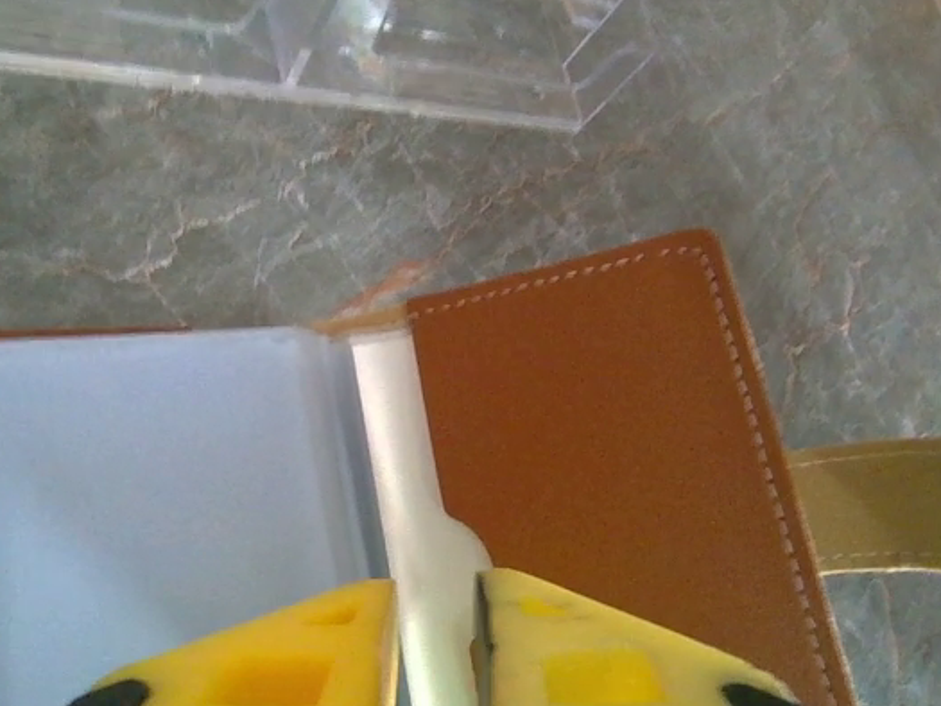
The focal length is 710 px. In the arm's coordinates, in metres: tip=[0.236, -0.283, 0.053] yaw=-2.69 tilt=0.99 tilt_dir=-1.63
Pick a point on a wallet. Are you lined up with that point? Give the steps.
Wallet: at (95, 500)
Spot straight below the gripper: (299, 613)
Offset right in the picture ≈ -0.038 m
Offset up in the picture ≈ 0.015 m
Picture right, in the arm's axes = (cos(yaw), sin(yaw)) = (cos(-2.69), sin(-2.69)) = (-0.900, -0.436)
Picture up, in the arm's axes = (-sin(yaw), cos(yaw)) = (0.436, -0.900)
Move = offset right × picture right + offset up × picture up = -0.038 × (-0.900, -0.436) + 0.015 × (0.436, -0.900) = (0.041, 0.003) m
Target = tip + move = (0.236, -0.283) + (0.041, 0.003) = (0.277, -0.280) m
Length of the move = √(0.041² + 0.003²) = 0.041 m
Lined up (within 0.02 m)? 0.041 ≥ 0.02, so no
